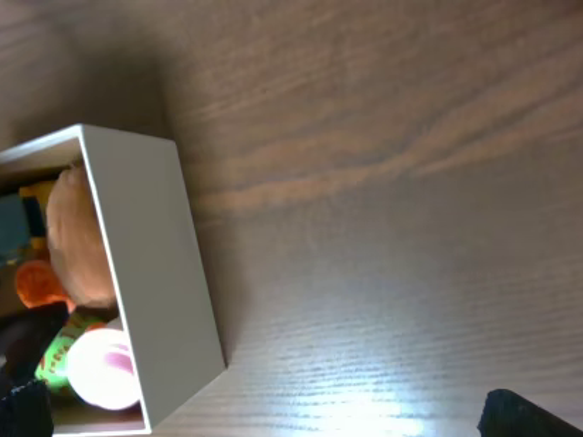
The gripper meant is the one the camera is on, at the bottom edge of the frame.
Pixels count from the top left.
remaining fingertip advance to the brown plush toy: 19 cm
fingertip-to-brown plush toy lateral offset: left by 12 cm
